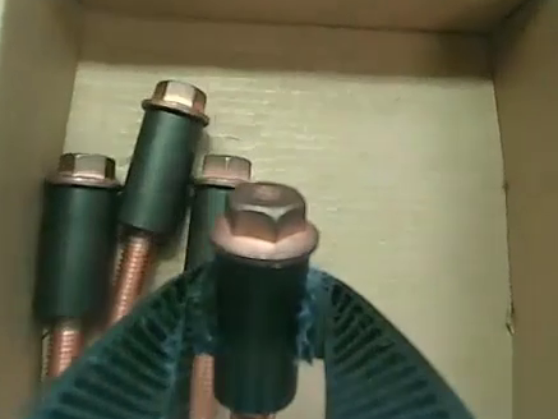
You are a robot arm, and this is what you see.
Is the surface at (241,346) nearer to the point the photo was taken from than the surface at (328,23)? (Y/N) -> Y
Not the pixel distance, the real one: how far is the surface at (328,23) from the surface at (82,229)? -> 10 cm
Depth reading at the surface at (216,5)? -> 18 cm
I'd like the distance from the camera to the surface at (202,56). -> 19 cm
depth of the surface at (517,219) -> 18 cm
